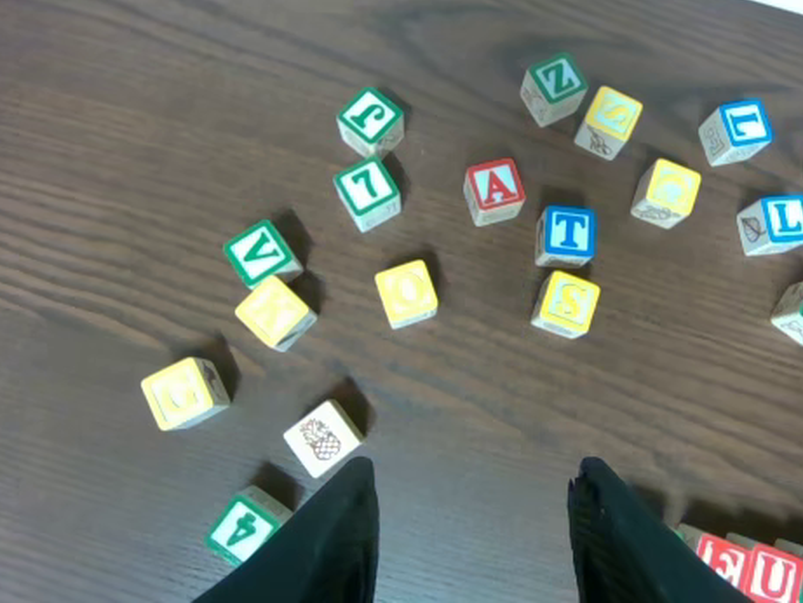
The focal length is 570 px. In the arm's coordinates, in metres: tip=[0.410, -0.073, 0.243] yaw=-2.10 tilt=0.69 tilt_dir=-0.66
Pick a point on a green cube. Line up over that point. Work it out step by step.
Green cube: at (258, 251)
Going straight down, the gripper lands at: (422, 441)
Error right in the image ≈ -0.096 m
Error up in the image ≈ 0.104 m
Image right, in the arm's axes = (cos(yaw), sin(yaw)) = (cos(-2.10), sin(-2.10)) = (-0.505, -0.863)
Image up, in the arm's axes = (-sin(yaw), cos(yaw)) = (0.863, -0.505)
Move = error right * image right + error up * image up = -0.096 * (-0.505, -0.863) + 0.104 * (0.863, -0.505) = (0.138, 0.030) m
Target = tip + move = (0.410, -0.073) + (0.138, 0.030) = (0.548, -0.043) m
Distance to move = sqrt(0.138^2 + 0.030^2) = 0.141 m
Lined up before the move (within 0.02 m)? 0.141 >= 0.02, so no
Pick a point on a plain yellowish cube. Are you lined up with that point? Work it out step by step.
Plain yellowish cube: at (277, 316)
Going straight down, the gripper lands at: (422, 441)
Error right in the image ≈ -0.082 m
Error up in the image ≈ 0.068 m
Image right, in the arm's axes = (cos(yaw), sin(yaw)) = (cos(-2.10), sin(-2.10)) = (-0.505, -0.863)
Image up, in the arm's axes = (-sin(yaw), cos(yaw)) = (0.863, -0.505)
Move = error right * image right + error up * image up = -0.082 * (-0.505, -0.863) + 0.068 * (0.863, -0.505) = (0.100, 0.036) m
Target = tip + move = (0.410, -0.073) + (0.100, 0.036) = (0.510, -0.037) m
Distance to move = sqrt(0.100^2 + 0.036^2) = 0.106 m
Lined up (within 0.02 m)? 0.106 >= 0.02, so no
